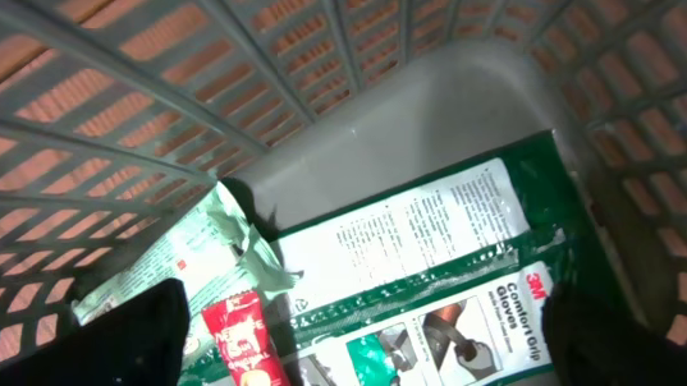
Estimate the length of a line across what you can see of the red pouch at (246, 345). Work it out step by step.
Actual size ≈ 2.9 cm
Edge pixels: (222, 354), (269, 338)
Size in pixels = √((269 − 222)² + (354 − 338)²) = 50 px
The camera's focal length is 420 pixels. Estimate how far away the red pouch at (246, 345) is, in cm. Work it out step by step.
Depth = focal length × actual size ÷ size in pixels = 420 × 2.9 ÷ 50 = 24.4 cm
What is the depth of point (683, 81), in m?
0.183
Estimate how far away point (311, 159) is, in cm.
28.0
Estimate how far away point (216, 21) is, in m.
0.134
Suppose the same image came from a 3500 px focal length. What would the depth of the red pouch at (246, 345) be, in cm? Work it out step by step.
Depth = focal length × actual size ÷ size in pixels = 3500 × 2.9 ÷ 50 = 203.0 cm
